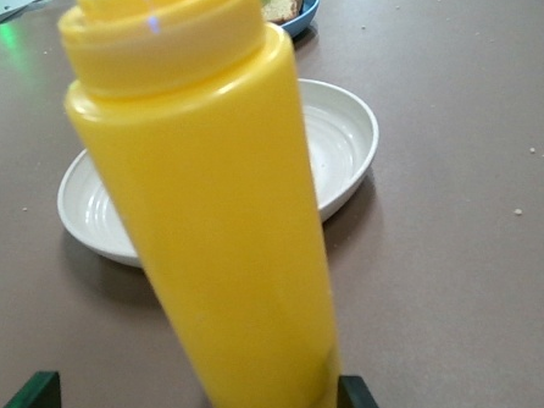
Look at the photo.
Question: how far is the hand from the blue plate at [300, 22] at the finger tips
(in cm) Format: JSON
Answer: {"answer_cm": 40.3}

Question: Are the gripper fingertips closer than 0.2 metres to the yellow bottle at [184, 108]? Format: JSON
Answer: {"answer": true}

